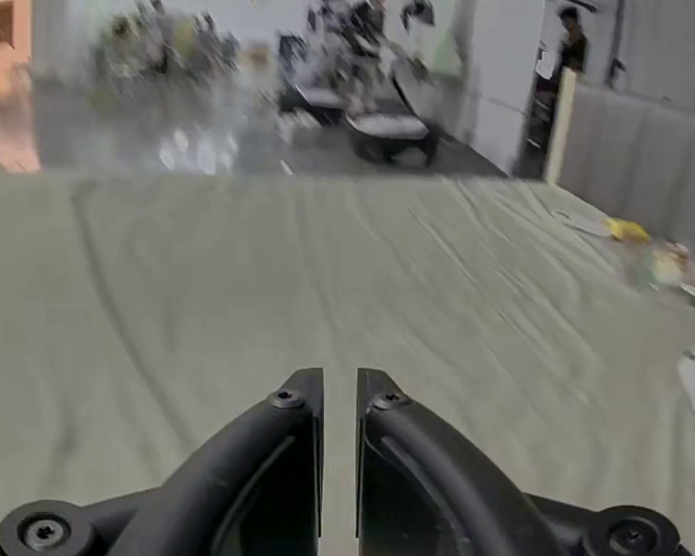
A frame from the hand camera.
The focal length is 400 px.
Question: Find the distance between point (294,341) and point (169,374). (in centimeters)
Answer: 15.7 cm

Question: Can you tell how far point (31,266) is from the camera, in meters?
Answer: 0.521 m

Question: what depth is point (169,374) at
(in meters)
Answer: 0.416 m

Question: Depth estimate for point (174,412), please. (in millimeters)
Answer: 374 mm

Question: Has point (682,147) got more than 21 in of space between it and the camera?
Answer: Yes

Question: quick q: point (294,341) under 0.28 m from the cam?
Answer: No

